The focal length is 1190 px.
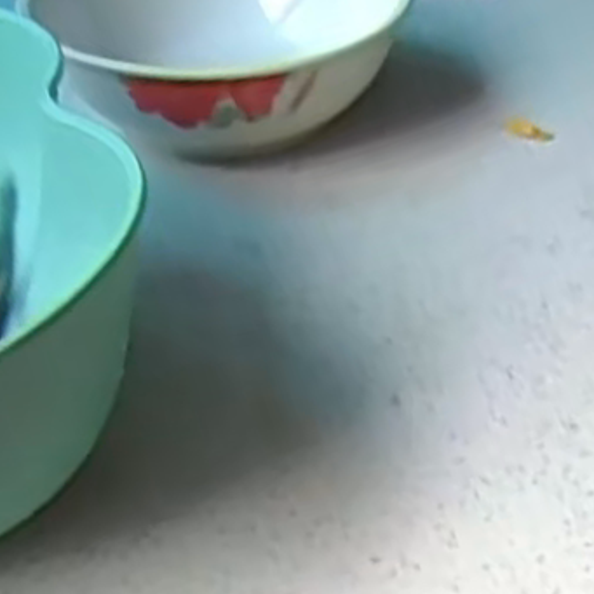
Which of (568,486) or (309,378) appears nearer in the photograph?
(568,486)

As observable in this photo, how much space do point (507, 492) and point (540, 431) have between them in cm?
2.8

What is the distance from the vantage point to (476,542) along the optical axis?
0.330 m

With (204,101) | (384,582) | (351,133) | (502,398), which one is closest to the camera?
(384,582)

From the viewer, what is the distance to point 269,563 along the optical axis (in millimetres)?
329

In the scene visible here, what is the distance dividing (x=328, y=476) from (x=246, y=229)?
14.1cm

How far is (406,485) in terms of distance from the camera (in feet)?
1.148

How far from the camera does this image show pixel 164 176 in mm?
504

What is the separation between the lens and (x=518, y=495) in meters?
0.345

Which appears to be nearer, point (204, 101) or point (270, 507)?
point (270, 507)

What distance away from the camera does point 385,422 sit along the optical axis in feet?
1.235

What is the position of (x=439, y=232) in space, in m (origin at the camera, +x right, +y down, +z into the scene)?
(0.056, -0.025, 0.463)

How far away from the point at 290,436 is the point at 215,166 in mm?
175

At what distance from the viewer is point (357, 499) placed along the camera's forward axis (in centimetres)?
34.8

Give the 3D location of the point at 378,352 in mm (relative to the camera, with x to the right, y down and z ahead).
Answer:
(28, 19, 404)

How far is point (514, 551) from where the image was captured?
0.327 m

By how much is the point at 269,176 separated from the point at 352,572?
22.2 cm

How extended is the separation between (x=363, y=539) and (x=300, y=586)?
0.080 feet

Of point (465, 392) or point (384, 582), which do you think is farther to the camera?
point (465, 392)

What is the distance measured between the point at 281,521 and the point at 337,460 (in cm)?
3.0

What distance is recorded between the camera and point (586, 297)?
422 mm

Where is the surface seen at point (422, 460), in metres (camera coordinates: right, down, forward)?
(0.038, 0.050, 0.359)

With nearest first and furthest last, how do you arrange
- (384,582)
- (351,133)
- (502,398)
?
(384,582) < (502,398) < (351,133)
